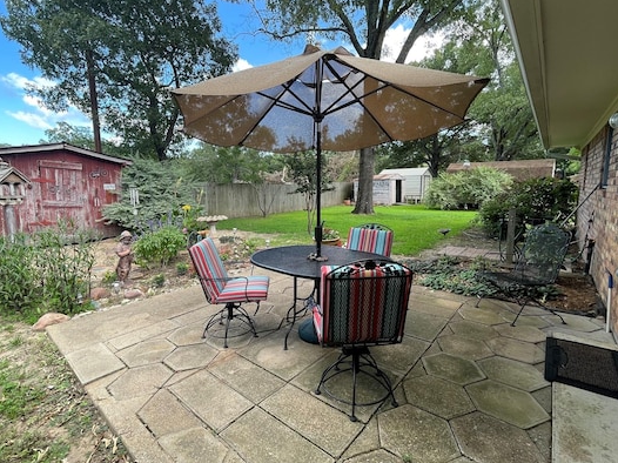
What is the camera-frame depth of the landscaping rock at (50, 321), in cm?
325.7
